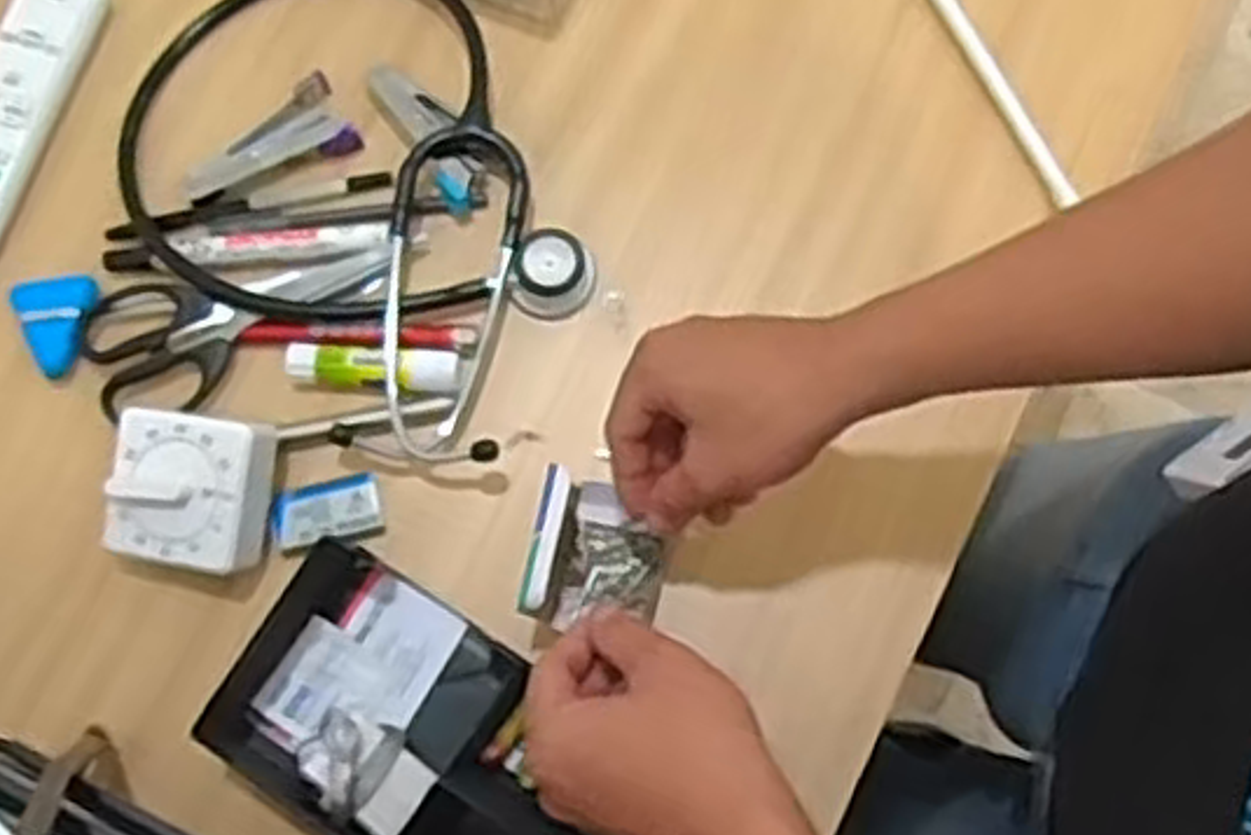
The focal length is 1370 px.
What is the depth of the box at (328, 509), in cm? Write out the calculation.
Opposite edges: (271, 525), (382, 502)
Real size across the view ≈ 5.4 cm
Apparent size = √((382 − 271)² + (525 − 502)²) = 113 px
Distance = focal length × real size ÷ apparent size = 1370 × 5.4 ÷ 113 = 65.5 cm
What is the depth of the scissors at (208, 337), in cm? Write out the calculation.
Opposite edges: (84, 339), (361, 300)
Real size across the view ≈ 13.8 cm
Apparent size = √((361 − 84)² + (339 − 300)²) = 280 px
Distance = focal length × real size ÷ apparent size = 1370 × 13.8 ÷ 280 = 67.5 cm
